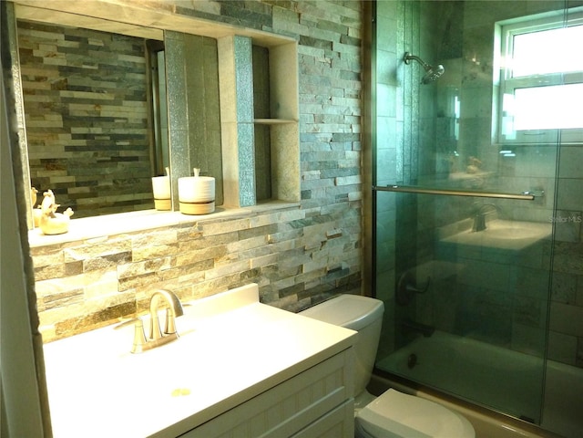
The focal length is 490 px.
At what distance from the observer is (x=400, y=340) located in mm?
2715

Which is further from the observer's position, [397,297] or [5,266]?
[397,297]

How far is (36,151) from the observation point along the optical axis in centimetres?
147

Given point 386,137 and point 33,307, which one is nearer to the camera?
point 33,307

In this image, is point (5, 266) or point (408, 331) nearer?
point (5, 266)

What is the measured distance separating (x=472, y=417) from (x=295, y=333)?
126cm

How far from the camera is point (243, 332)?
5.36ft

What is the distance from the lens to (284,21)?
2.03 meters

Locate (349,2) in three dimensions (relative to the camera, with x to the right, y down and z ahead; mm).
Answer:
(277, -1035, 2365)

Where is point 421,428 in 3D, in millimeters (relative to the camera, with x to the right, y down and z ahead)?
(507, 816, 1929)

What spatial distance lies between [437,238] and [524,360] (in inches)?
28.8

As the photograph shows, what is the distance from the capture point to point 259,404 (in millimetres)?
1288

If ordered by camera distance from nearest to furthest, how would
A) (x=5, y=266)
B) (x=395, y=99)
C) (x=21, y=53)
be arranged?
(x=5, y=266) < (x=21, y=53) < (x=395, y=99)

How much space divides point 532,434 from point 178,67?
216 centimetres

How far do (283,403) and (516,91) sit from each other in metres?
1.89

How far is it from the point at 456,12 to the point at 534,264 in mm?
1346

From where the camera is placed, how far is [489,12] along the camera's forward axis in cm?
249

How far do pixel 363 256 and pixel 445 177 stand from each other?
60 centimetres

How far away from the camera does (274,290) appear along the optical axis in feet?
6.93

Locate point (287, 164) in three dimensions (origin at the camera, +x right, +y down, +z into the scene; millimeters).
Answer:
(-18, -237, 2160)

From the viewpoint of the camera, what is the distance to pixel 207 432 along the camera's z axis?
117 cm

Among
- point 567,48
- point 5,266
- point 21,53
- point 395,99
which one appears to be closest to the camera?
point 5,266

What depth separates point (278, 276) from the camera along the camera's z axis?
2.12 meters
